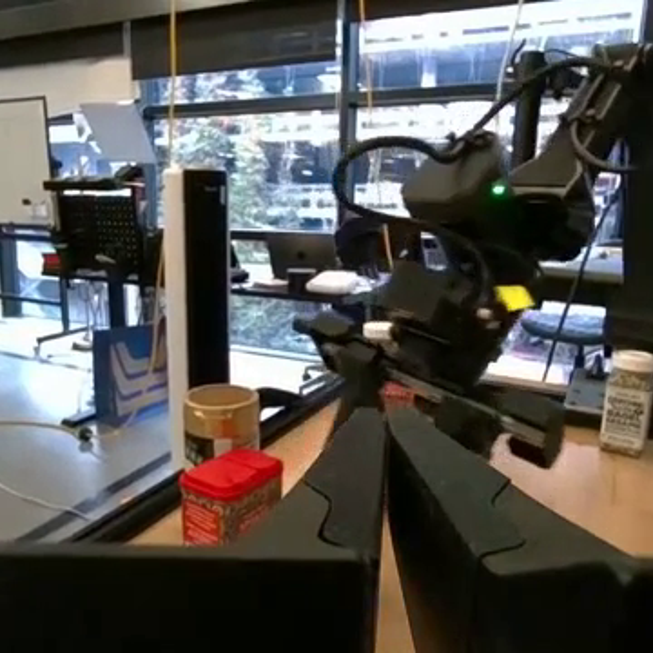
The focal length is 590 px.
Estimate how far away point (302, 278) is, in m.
2.348
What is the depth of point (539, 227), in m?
0.405
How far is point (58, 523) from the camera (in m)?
2.080
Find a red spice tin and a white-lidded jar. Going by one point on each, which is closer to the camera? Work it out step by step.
Red spice tin: pixel (229, 488), depth ≈ 37.9 cm
White-lidded jar: pixel (628, 392), depth ≈ 62.3 cm
Compare the depths: 37.9 < 62.3
Closer: red spice tin
